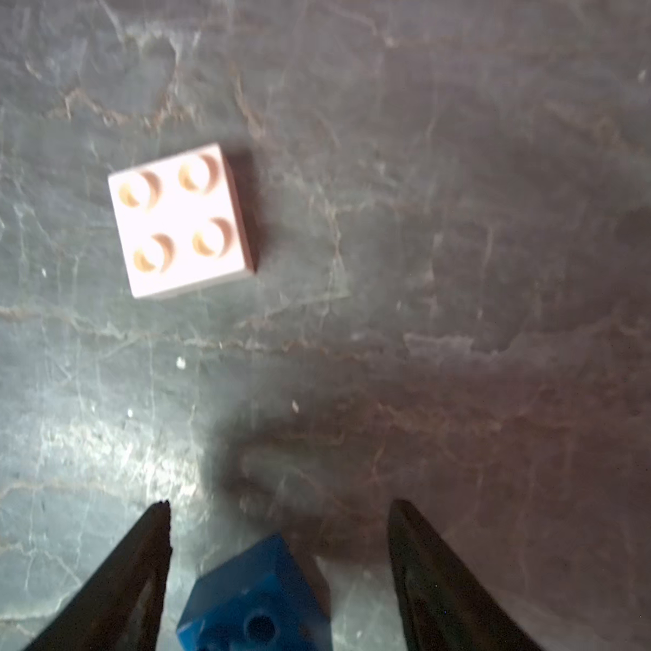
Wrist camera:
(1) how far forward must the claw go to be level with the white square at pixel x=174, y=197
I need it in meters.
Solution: ~0.039 m
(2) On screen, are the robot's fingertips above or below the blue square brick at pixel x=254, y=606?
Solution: Above
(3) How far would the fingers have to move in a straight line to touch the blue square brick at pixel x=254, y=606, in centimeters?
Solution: ~2.1 cm
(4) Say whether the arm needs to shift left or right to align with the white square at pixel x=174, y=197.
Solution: Left
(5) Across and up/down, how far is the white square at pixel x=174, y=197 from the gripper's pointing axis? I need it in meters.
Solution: Left: 0.028 m / up: 0.071 m
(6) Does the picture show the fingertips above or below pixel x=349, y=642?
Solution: Above
